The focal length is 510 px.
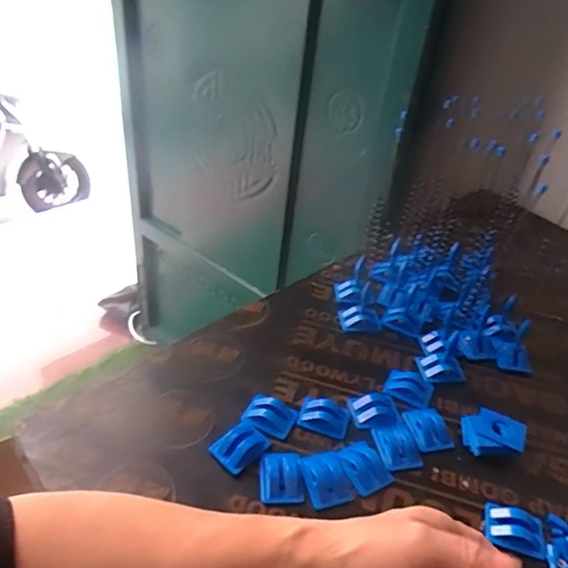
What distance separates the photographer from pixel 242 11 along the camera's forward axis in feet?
3.938

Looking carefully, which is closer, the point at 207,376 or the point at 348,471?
the point at 348,471

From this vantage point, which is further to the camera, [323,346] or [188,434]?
[323,346]

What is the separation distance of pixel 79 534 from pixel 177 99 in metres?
1.091

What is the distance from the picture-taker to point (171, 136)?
1333mm

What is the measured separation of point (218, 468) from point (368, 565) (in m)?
0.178

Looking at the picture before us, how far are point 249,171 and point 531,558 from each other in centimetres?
82.3

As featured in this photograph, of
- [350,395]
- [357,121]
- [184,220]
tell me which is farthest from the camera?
[184,220]

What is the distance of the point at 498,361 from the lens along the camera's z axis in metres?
0.558

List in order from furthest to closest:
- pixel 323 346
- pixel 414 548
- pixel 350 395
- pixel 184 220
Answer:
pixel 184 220 > pixel 323 346 > pixel 350 395 > pixel 414 548

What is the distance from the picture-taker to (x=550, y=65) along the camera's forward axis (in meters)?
0.732

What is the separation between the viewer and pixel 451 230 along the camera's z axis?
0.631 m

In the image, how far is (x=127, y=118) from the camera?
1.393 meters

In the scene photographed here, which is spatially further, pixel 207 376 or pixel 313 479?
pixel 207 376

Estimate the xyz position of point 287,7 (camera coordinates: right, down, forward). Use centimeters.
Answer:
(0.9, -67.2, 124.4)

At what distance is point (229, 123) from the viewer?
104.7cm

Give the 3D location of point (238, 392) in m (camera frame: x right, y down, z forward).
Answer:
(-0.044, 0.105, 0.495)

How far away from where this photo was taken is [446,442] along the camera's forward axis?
0.471m

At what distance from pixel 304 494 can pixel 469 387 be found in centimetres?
21.8

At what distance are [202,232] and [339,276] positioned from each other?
0.833 m

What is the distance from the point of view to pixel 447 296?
2.137 feet

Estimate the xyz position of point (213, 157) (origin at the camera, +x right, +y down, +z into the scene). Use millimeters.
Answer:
(-155, -280, 1134)

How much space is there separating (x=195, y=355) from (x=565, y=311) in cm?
45.8
